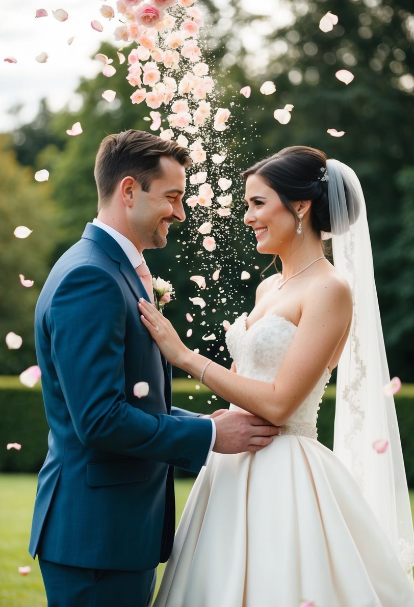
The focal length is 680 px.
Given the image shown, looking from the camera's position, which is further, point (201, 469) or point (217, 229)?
point (217, 229)

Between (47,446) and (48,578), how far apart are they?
11135 mm

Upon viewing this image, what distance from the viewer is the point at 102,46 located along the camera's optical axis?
2083 centimetres

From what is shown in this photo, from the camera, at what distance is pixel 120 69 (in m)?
20.0

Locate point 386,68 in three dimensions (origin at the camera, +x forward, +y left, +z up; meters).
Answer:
(20.36, -5.37, 7.03)

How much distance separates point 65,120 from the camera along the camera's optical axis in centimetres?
2338

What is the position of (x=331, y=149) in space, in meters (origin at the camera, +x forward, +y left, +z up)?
(19.48, -3.56, 4.41)

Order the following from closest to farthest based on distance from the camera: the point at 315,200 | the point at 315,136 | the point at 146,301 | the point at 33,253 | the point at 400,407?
the point at 146,301 → the point at 315,200 → the point at 400,407 → the point at 315,136 → the point at 33,253

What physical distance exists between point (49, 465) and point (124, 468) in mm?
343

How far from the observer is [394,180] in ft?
65.1

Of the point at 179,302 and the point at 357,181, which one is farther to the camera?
the point at 179,302

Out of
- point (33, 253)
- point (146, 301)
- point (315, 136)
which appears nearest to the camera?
point (146, 301)

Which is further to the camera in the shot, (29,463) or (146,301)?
(29,463)

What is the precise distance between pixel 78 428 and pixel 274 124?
1803 cm

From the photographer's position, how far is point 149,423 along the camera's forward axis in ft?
9.39

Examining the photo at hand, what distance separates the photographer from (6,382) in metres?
14.1

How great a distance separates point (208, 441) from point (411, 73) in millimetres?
19611

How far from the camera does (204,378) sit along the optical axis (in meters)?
3.29

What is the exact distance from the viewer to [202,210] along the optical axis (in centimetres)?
436

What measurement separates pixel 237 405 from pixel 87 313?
3.08 feet

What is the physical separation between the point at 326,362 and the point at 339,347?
387mm

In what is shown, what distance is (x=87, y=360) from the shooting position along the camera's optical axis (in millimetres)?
2727

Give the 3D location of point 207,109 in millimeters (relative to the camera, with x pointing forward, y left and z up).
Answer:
(4047, -5, 1155)
